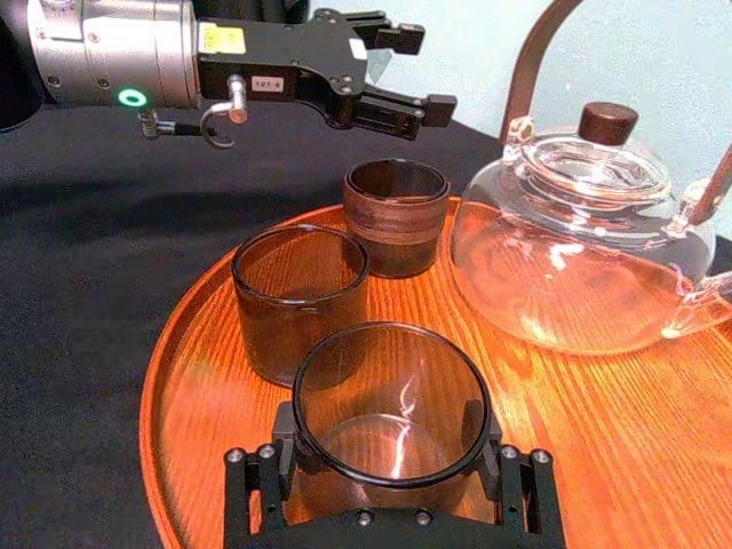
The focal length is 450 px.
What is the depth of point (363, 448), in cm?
18.8
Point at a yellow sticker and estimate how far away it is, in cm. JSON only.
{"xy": [223, 38], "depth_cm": 26.2}
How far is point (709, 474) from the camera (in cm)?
20.0
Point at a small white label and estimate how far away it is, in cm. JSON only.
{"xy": [265, 82], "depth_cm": 26.7}
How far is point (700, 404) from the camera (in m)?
0.230
